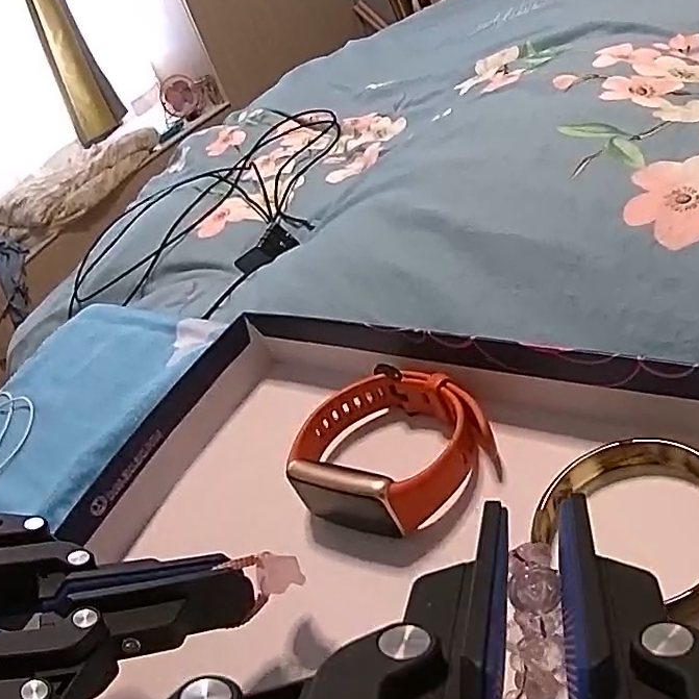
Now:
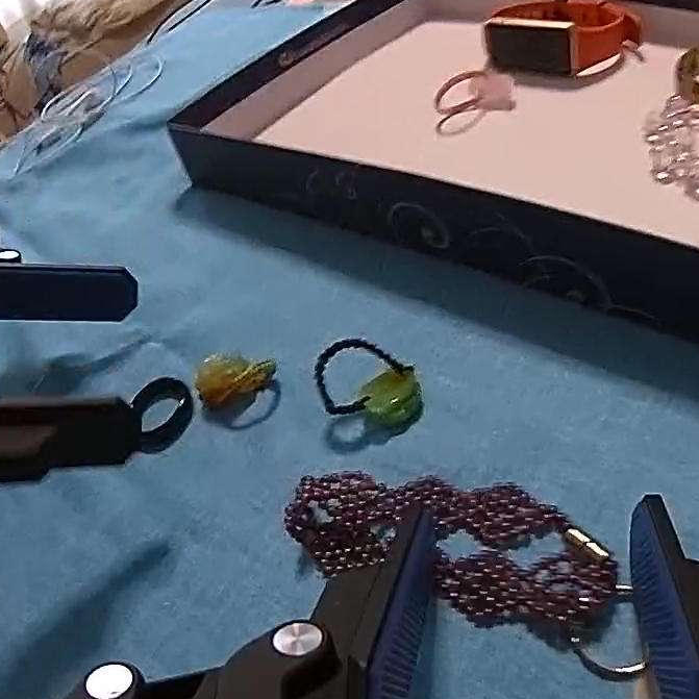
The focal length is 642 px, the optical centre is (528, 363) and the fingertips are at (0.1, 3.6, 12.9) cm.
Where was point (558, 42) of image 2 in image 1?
[375, 504]
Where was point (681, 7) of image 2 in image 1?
[550, 376]
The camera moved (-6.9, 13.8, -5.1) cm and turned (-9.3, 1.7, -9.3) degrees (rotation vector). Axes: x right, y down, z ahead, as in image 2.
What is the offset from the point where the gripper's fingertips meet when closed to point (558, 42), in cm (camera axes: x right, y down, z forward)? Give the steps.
Match in image 1: (375, 504)
Lens distortion: too large to triangulate
Estimated depth ≈ 24.4 cm
Right of the camera ≈ 1.3 cm
Down from the camera ≈ -13.4 cm
Offset = (right, down, depth) − fingertips = (1.3, -13.4, 24.4) − (0.1, 3.6, 12.9) = (1.2, -17.0, 11.5) cm
Between the fingers? no
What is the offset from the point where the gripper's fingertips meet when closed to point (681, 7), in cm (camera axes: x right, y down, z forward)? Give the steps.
Match in image 1: (550, 376)
Lens distortion: too large to triangulate
Estimated depth ≈ 26.2 cm
Right of the camera ≈ 7.2 cm
Down from the camera ≈ -16.7 cm
Offset = (right, down, depth) − fingertips = (7.2, -16.7, 26.2) − (0.1, 3.6, 12.9) = (7.1, -20.3, 13.3) cm
Between the fingers? no
